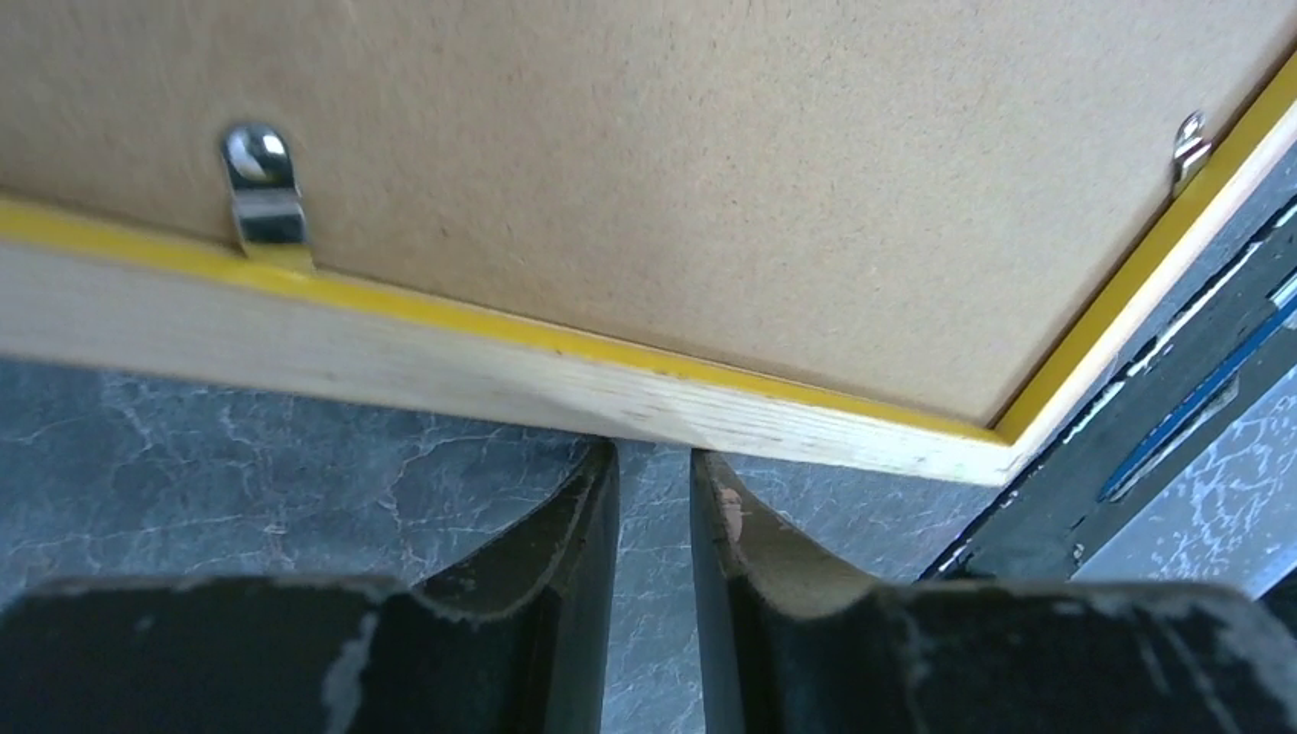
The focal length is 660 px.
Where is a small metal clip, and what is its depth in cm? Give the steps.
Position in the image: (254, 149)
Edge pixels: (253, 124), (277, 264)
Span in the image = √((277 − 253)² + (264 − 124)²) = 142 px
Real span ≈ 2.0 cm
Depth = focal length × real span ÷ span in the image = 660 × 2.0 ÷ 142 = 9.3 cm
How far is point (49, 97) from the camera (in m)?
0.077
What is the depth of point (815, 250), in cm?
13.7
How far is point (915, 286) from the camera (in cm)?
15.6
